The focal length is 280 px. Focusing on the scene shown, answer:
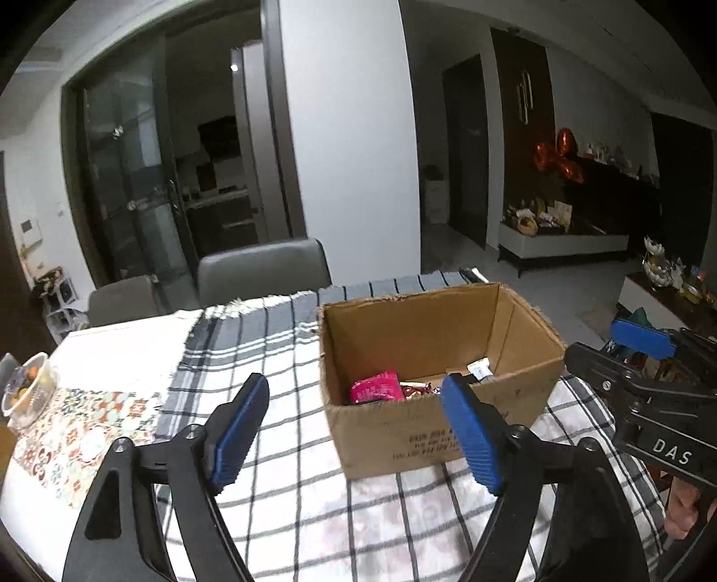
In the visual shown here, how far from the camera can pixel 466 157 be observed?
257.5cm

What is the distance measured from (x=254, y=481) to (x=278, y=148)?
129.1 cm

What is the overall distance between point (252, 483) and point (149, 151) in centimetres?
168.6

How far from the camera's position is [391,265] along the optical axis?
150.5cm

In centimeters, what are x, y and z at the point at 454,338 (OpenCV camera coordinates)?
(13.4, 4.6, 35.4)

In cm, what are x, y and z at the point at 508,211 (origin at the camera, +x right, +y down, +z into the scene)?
(137.2, -83.1, 209.6)

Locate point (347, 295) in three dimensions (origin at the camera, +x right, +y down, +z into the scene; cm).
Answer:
(-1.8, -2.1, 63.0)

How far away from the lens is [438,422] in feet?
0.69

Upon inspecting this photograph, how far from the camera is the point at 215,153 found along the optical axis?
279.9 centimetres

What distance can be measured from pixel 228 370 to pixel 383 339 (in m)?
0.29

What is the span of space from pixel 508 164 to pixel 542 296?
46.52 inches

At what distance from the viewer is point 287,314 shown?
588mm

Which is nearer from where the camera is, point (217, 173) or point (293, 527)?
point (293, 527)

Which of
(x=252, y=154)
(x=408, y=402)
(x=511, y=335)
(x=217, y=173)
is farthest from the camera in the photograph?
(x=217, y=173)

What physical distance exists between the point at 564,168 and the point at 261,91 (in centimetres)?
240.1

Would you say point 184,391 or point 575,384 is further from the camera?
point 184,391

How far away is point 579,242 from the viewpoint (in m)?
1.94

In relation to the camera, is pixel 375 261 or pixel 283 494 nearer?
pixel 283 494

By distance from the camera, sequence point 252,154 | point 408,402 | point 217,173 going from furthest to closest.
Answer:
point 217,173 → point 252,154 → point 408,402

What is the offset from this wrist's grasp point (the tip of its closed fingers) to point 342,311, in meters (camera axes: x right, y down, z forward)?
(-0.015, -0.027, 0.182)

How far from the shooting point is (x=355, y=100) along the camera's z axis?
1.02 metres

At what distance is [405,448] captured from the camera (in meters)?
0.23

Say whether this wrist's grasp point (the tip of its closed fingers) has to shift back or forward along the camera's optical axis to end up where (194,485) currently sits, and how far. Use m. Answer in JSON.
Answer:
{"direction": "back", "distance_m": 0.077}

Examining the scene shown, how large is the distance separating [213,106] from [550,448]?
12.563 ft

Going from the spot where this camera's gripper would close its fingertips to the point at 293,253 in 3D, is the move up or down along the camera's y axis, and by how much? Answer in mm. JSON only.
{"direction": "up", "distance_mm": 166}

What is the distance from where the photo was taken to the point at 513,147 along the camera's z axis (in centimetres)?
183.2

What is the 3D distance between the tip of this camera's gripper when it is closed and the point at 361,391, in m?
0.23
